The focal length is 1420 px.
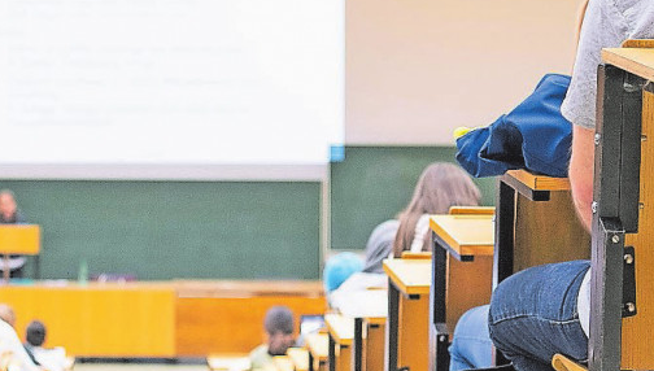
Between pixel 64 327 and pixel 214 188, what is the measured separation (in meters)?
1.53

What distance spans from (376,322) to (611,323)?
190 centimetres

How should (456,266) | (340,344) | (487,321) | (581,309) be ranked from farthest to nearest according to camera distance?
(340,344)
(456,266)
(487,321)
(581,309)

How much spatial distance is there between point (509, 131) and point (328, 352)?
207cm

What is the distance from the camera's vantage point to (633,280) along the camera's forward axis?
6.06 ft

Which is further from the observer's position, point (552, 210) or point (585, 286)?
point (552, 210)

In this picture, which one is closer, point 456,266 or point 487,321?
point 487,321

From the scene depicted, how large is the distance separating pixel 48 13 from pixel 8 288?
1.93 meters

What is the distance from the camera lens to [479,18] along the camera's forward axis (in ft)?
34.9

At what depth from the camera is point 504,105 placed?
34.7 ft

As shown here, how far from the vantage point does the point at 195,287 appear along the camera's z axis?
33.2 feet

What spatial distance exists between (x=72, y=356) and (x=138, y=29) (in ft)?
7.66

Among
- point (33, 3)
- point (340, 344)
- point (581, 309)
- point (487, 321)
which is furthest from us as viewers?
point (33, 3)

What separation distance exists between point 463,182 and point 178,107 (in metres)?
5.81

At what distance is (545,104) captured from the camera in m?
2.32

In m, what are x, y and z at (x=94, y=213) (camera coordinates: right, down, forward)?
(-1.72, 0.21, 10.37)

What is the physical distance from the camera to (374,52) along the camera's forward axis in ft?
34.7

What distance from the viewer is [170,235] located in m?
10.5

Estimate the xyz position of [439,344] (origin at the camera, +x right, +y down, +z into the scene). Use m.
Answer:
(0.22, 0.31, 2.80)

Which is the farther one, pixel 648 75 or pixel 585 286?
pixel 585 286

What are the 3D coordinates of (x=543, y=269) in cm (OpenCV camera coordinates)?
(33, 13, 221)

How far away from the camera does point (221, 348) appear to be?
1000cm

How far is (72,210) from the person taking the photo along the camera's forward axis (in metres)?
10.3
